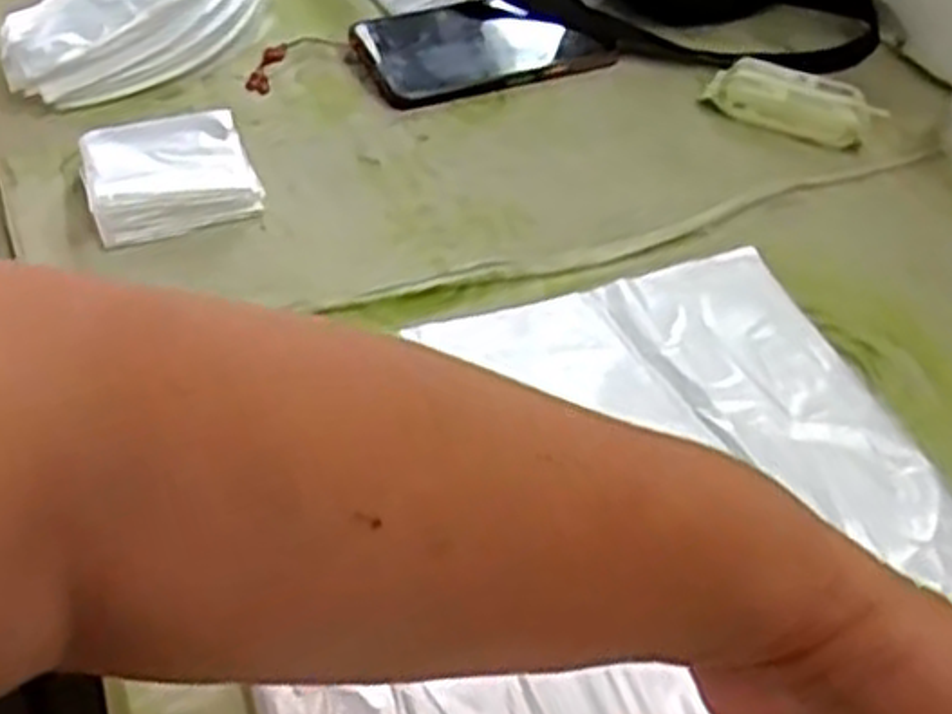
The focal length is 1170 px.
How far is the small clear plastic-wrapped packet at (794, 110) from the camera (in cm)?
71.2
